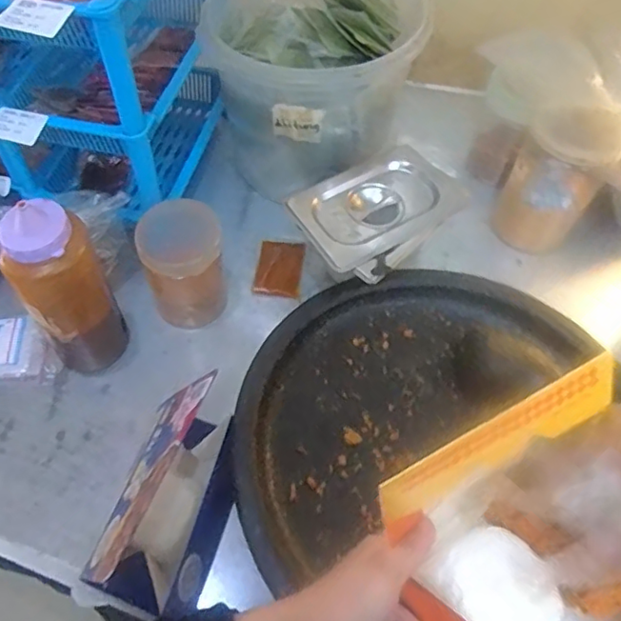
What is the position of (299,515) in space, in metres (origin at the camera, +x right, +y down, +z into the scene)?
(-0.013, 0.176, 0.526)

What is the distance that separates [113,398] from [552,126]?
561 mm

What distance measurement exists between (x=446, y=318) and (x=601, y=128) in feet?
0.834

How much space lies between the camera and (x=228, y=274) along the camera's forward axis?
69.7 centimetres

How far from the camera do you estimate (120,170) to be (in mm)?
756

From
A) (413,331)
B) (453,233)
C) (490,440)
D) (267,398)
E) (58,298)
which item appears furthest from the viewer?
(453,233)

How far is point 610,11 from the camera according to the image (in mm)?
836

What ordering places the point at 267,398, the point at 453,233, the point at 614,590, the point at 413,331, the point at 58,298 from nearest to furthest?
1. the point at 614,590
2. the point at 58,298
3. the point at 267,398
4. the point at 413,331
5. the point at 453,233

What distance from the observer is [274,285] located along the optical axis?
2.286 feet

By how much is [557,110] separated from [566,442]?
383mm

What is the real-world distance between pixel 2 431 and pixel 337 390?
35.4cm

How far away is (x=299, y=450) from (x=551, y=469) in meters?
0.213

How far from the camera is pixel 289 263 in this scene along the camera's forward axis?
2.343 ft

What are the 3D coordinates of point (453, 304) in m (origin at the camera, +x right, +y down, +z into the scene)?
(0.146, -0.010, 0.631)

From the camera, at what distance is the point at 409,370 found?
1.979 feet

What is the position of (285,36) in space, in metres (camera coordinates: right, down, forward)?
(-0.031, -0.341, 0.681)

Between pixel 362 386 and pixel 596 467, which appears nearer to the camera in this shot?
pixel 596 467

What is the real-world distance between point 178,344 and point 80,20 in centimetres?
34.8

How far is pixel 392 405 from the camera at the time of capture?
584mm

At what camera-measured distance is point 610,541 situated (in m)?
0.406

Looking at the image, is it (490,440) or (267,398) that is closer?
(490,440)

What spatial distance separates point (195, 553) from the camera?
0.523 m

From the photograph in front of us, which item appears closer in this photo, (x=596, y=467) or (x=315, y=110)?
(x=596, y=467)
